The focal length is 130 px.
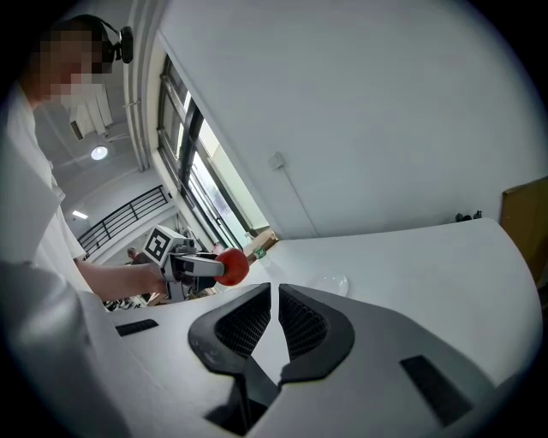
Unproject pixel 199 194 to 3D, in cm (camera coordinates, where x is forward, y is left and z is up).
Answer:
(240.1, 154.6, 50.4)

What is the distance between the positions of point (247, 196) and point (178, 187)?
2992 millimetres

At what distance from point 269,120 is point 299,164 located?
292mm

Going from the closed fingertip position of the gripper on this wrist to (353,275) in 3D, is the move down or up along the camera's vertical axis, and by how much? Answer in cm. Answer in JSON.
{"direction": "down", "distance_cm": 12.4}

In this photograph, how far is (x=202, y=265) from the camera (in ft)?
0.700

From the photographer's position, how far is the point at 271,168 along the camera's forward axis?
746mm

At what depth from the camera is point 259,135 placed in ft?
2.217

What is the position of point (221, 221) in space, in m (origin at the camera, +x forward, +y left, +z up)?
(2.367, 1.024, -0.035)

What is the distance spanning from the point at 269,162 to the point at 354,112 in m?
0.502

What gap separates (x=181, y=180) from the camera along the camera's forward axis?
264.5 centimetres

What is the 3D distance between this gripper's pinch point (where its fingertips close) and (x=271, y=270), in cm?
59.4

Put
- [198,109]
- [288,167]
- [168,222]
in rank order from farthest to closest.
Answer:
[168,222]
[198,109]
[288,167]

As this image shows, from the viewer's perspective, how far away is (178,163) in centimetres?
221.1

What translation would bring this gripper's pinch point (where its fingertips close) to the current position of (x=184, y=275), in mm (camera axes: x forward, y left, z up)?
(118, 180, -62)

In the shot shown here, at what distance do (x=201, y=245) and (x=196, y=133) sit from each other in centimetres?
290.2

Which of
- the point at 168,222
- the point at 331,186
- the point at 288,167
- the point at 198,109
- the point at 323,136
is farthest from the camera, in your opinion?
the point at 168,222

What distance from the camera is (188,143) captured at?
5.500ft

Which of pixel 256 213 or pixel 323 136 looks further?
pixel 256 213

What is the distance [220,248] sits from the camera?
309.7cm

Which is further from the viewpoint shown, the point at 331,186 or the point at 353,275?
the point at 331,186

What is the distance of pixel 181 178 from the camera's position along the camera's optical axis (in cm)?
258.3

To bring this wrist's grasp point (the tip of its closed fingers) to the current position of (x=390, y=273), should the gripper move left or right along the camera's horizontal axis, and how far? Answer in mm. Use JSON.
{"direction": "right", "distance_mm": 325}

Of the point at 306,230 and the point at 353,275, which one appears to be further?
the point at 306,230

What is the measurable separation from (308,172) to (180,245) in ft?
2.023

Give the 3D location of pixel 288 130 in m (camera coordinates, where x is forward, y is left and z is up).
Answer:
(0.567, -0.068, 0.440)

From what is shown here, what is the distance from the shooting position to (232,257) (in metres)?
0.239

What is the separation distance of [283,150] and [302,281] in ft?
2.081
